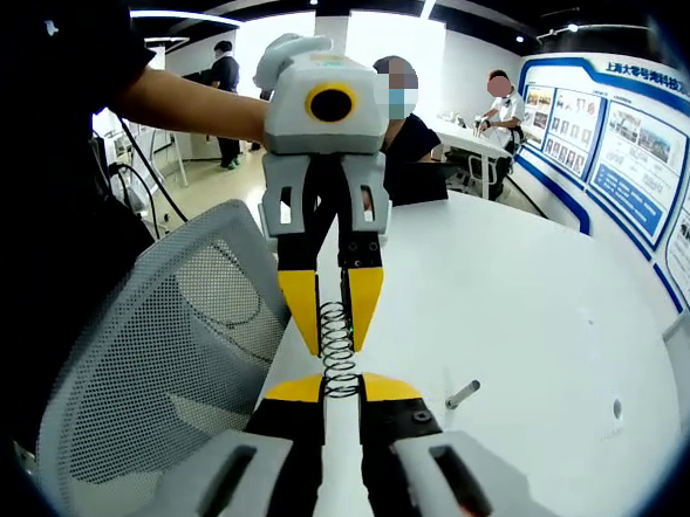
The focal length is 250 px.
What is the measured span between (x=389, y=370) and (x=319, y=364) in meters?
0.083

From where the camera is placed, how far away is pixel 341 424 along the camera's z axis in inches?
8.45

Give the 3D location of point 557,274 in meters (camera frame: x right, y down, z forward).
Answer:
(0.506, 0.037, 0.429)

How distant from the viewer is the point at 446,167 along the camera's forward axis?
22.26 inches

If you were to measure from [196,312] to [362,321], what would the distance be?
0.197 metres

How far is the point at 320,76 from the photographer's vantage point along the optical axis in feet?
0.334

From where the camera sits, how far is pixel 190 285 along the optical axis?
0.735 feet

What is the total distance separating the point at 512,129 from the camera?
1.856m

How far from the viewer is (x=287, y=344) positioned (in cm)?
28.5

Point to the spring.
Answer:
(336,351)

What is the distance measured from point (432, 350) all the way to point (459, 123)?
340.2 centimetres

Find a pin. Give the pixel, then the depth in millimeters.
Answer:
(462,393), 207 millimeters

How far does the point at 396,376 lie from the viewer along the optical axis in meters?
0.261

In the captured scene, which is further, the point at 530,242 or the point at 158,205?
the point at 158,205

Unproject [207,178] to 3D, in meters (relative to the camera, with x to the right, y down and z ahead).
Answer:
(-1.713, -1.007, 2.642)

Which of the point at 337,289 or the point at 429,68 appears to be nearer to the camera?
the point at 337,289

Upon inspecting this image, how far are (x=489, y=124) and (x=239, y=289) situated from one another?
8.671ft

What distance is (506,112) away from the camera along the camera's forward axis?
1.765m

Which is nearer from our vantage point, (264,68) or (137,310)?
(264,68)
